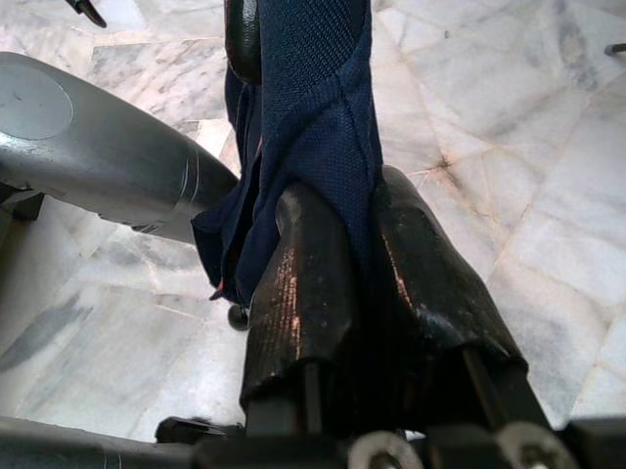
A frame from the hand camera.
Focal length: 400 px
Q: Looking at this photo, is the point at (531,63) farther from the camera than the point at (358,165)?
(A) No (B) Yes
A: (B) Yes
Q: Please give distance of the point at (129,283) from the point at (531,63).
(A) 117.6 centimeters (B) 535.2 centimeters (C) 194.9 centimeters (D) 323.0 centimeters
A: (A) 117.6 centimeters
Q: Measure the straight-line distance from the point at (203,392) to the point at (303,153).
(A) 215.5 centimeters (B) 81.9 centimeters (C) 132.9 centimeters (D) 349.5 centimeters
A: (B) 81.9 centimeters
